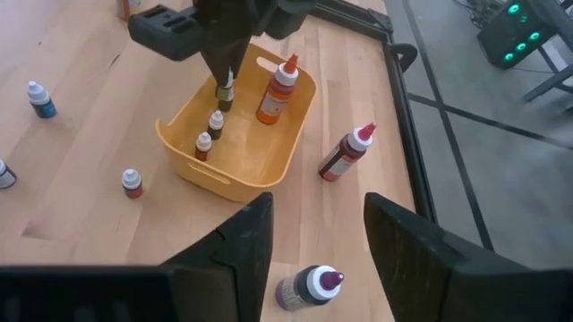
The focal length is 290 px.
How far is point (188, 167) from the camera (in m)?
0.314
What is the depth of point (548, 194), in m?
2.036
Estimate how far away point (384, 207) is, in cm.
8.8
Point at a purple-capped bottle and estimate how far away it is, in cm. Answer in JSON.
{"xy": [307, 290], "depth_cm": 25.8}
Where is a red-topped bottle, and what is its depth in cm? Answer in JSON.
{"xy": [349, 151], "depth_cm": 36.9}
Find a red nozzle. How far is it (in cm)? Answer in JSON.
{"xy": [364, 133], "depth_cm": 35.4}
